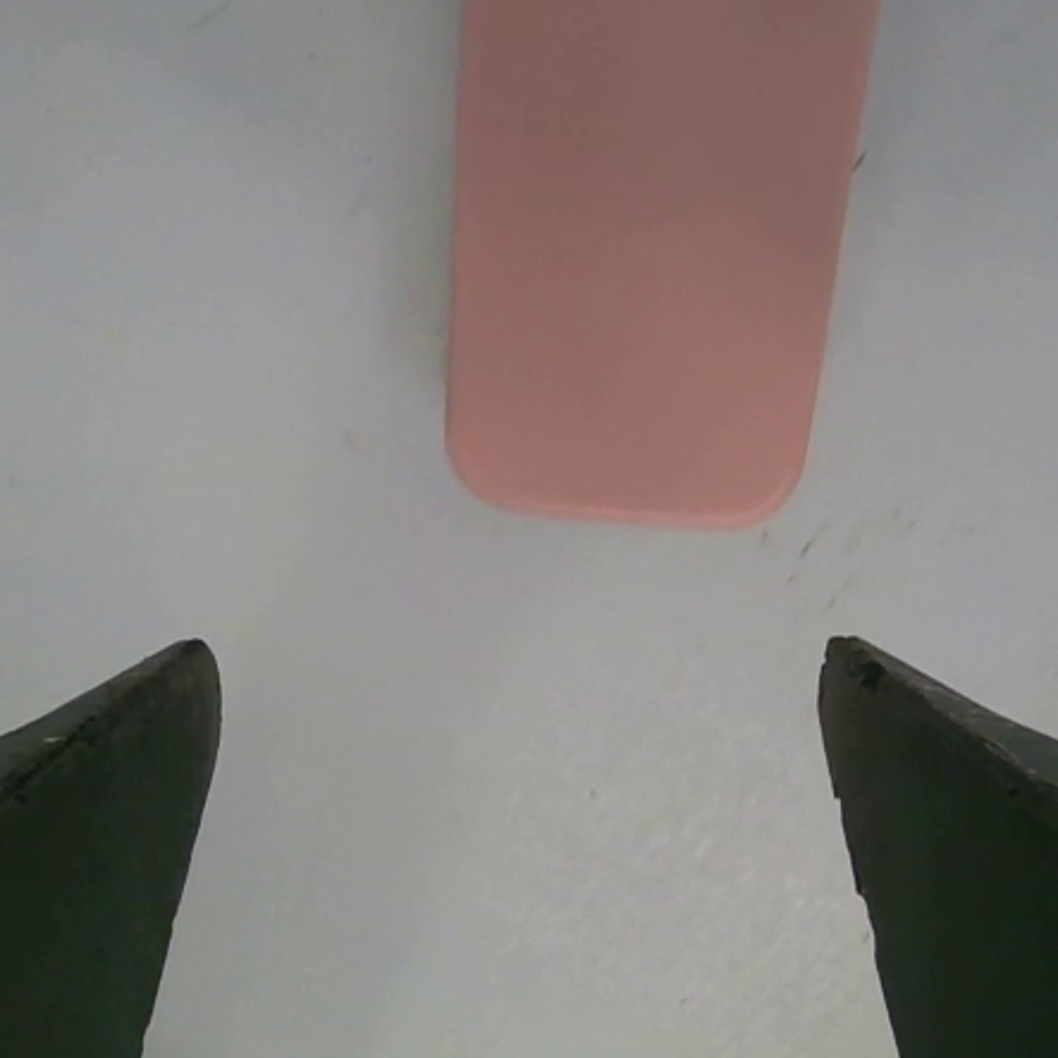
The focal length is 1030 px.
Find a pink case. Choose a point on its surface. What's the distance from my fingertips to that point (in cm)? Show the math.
Where the fingertips would meet: at (517, 664), depth ≈ 14.9 cm
Pink case: at (660, 77), depth ≈ 16.8 cm
Forward = object depth - fingertip depth = 16.8 - 14.9 = 1.9 cm
Right of the fingertips ≈ 2.3 cm
Down from the fingertips ≈ -9.4 cm
Distance = sqrt(forward^2 + right^2 + down^2) = sqrt(1.9^2 + 2.3^2 + (-9.4)^2) = 9.9 cm
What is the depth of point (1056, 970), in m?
0.083
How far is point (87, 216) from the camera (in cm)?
21.7
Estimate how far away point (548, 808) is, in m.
0.258
